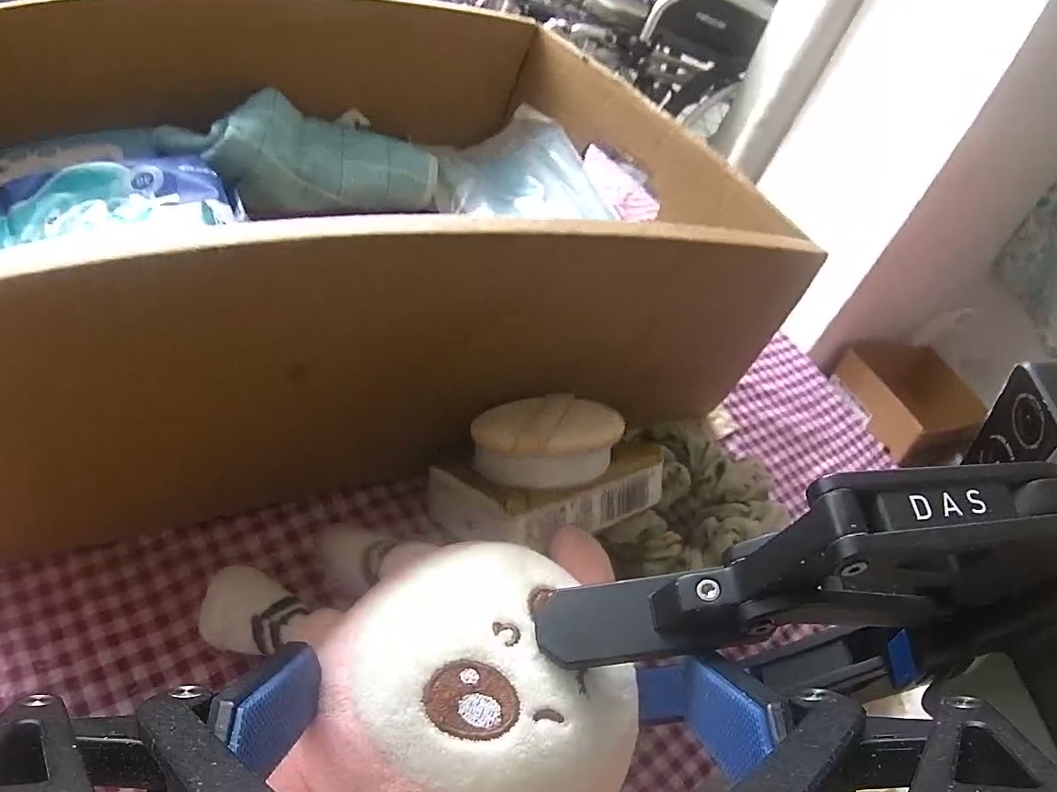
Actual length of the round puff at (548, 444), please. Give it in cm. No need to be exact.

Looks like 5 cm.

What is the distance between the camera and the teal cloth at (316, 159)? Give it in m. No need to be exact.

Somewhere near 0.32 m.

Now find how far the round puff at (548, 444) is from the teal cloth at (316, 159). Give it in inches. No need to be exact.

I'd say 9 in.

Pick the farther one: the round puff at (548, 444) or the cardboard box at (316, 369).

The round puff is the farther one.

